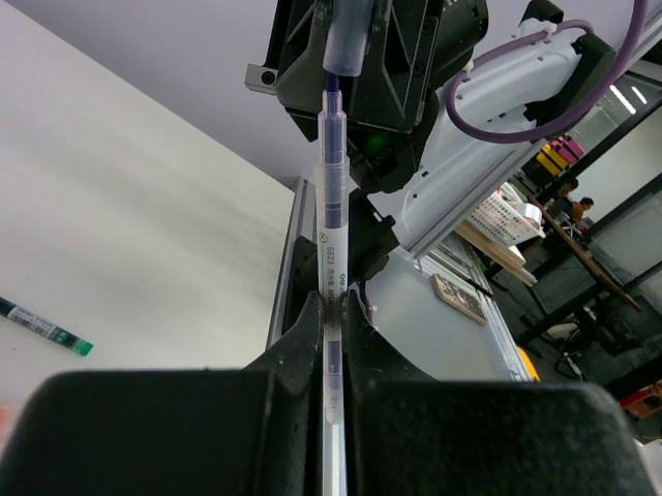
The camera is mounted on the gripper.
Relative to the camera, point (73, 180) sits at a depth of 415 millimetres.
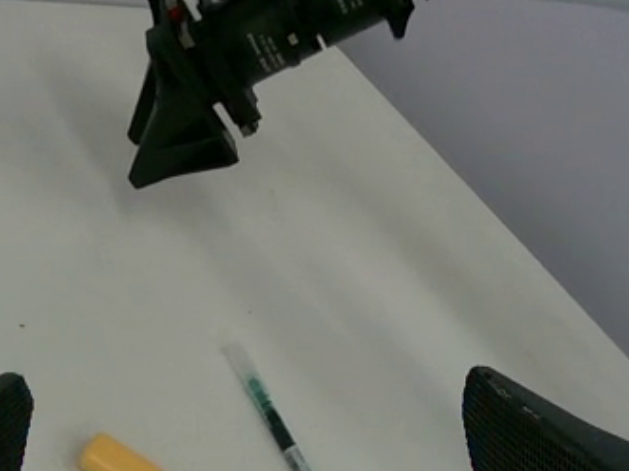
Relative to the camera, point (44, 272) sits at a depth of 477 millimetres.
